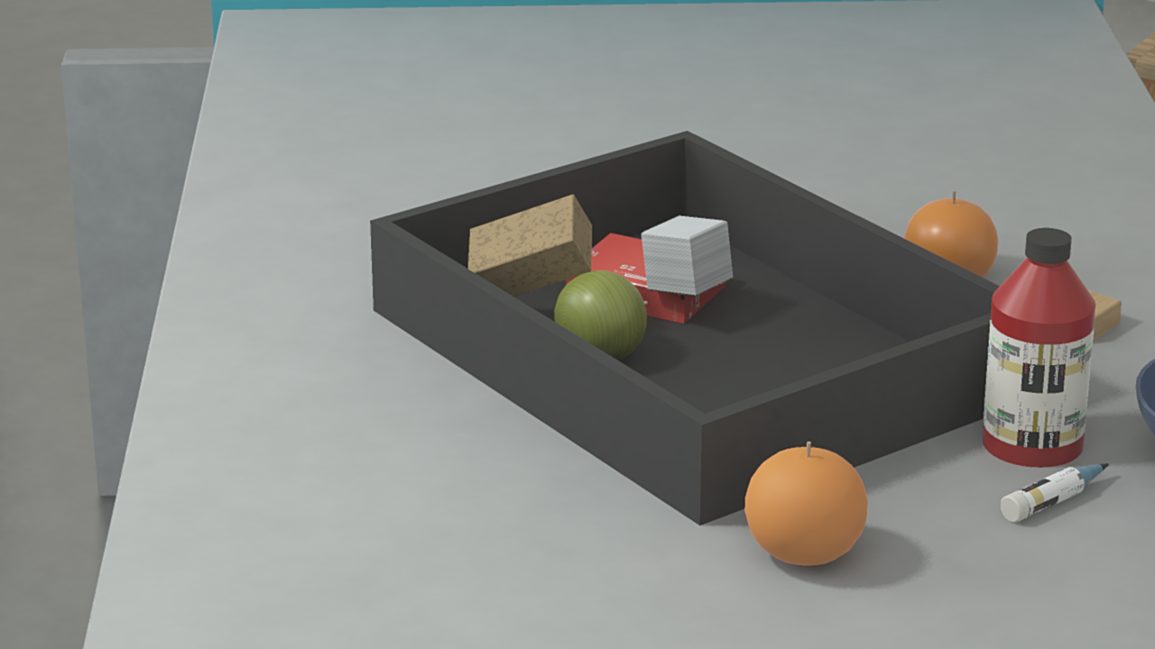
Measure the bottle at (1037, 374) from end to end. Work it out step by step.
Actual size: about 16.4 cm
Opposite edges: (1031, 466), (1049, 228)
Size in pixels = sqrt((1049 - 1031)^2 + (466 - 228)^2) = 239 px
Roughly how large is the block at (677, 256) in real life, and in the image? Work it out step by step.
Actual size: about 6.4 cm
Opposite edges: (644, 260), (729, 251)
Size in pixels = sqrt((729 - 644)^2 + (260 - 251)^2) = 85 px
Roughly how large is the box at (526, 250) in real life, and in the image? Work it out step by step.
Actual size: about 9.4 cm
Opposite edges: (470, 270), (591, 229)
Size in pixels = sqrt((591 - 470)^2 + (270 - 229)^2) = 128 px
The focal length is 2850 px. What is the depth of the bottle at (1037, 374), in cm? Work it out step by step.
Distance from the camera = focal length * actual size / size in pixels = 2850 * 16.4 / 239 = 195.6 cm
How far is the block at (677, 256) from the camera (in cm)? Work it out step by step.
Distance from the camera = focal length * actual size / size in pixels = 2850 * 6.4 / 85 = 214.6 cm
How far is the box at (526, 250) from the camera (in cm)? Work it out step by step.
Distance from the camera = focal length * actual size / size in pixels = 2850 * 9.4 / 128 = 209.3 cm
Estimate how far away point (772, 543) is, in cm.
179.5
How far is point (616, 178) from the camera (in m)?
2.241
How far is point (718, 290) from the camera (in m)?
2.177
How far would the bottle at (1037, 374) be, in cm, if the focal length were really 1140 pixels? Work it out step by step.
Distance from the camera = focal length * actual size / size in pixels = 1140 * 16.4 / 239 = 78.2 cm
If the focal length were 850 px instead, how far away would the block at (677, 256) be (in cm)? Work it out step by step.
Distance from the camera = focal length * actual size / size in pixels = 850 * 6.4 / 85 = 64.0 cm
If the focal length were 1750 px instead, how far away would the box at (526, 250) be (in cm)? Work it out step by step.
Distance from the camera = focal length * actual size / size in pixels = 1750 * 9.4 / 128 = 128.5 cm
